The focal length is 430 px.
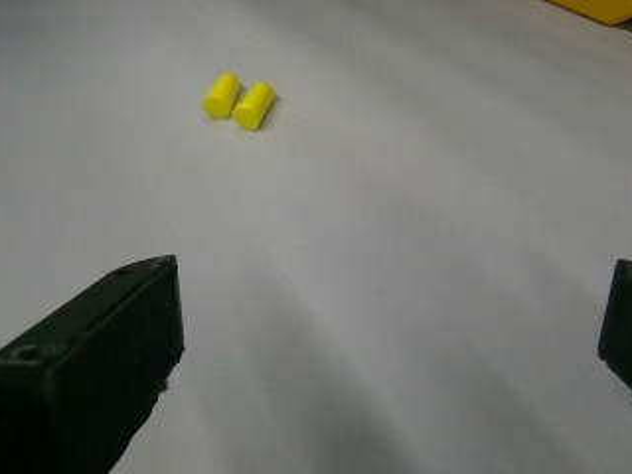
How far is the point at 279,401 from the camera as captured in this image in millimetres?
128

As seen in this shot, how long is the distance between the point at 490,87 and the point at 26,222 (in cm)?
21.3

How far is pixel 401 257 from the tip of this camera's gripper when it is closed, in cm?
3.9

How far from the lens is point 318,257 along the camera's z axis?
0.508 feet

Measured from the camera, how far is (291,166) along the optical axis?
183 millimetres

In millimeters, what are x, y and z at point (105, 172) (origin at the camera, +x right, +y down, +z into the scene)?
(-95, -29, 202)

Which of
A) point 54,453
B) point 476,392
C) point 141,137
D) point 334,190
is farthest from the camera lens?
point 141,137

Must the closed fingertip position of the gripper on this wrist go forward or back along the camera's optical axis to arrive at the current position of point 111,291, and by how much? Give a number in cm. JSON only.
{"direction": "back", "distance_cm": 4.0}

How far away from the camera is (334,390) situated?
0.127 meters

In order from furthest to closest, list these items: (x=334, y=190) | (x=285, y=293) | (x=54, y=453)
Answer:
(x=334, y=190) > (x=285, y=293) > (x=54, y=453)

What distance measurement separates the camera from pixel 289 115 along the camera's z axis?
0.202 meters

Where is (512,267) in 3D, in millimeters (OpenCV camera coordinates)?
(66, 10, 138)

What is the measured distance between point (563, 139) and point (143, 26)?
25.1 centimetres

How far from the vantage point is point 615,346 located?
8.0 centimetres

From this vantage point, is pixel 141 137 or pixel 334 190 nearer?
pixel 334 190

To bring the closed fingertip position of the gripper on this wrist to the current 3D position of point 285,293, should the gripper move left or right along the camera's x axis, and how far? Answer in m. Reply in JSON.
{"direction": "left", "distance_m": 0.027}

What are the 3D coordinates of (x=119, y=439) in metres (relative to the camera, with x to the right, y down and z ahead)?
(-0.029, 0.030, 0.066)

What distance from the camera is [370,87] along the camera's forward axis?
0.669 ft

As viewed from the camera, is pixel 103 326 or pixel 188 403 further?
pixel 188 403

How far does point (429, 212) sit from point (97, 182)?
0.147 meters

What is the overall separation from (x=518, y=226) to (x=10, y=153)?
0.782 feet

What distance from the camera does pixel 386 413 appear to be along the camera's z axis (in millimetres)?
120

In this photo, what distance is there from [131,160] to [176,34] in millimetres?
104

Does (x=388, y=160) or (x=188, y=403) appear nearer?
(x=188, y=403)

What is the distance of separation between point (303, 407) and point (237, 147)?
118mm

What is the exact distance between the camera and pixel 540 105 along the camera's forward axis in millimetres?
178

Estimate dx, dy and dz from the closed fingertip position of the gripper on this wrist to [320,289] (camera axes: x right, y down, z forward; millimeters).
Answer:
(-15, 11, 36)
